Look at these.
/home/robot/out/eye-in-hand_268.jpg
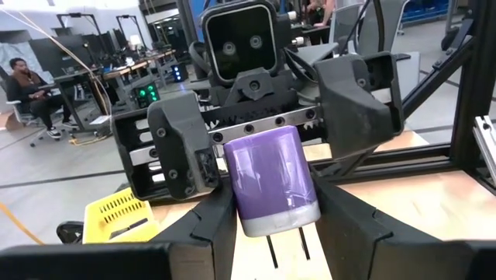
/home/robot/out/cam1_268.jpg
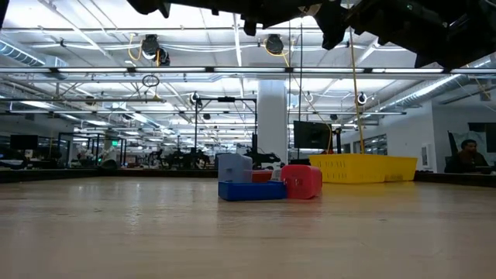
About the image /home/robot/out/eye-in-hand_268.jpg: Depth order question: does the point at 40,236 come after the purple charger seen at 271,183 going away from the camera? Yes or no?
yes
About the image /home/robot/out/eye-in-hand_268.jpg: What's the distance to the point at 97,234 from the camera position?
0.46 meters
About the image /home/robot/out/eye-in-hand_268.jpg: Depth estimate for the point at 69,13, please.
4.33 meters
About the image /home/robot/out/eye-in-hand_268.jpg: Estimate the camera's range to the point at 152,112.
0.12 meters
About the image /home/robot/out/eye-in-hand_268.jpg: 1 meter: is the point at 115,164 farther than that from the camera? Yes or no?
yes
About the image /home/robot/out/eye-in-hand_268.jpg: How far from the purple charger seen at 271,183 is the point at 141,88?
5.11 meters
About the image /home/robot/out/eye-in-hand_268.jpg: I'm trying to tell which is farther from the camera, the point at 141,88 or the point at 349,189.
the point at 141,88
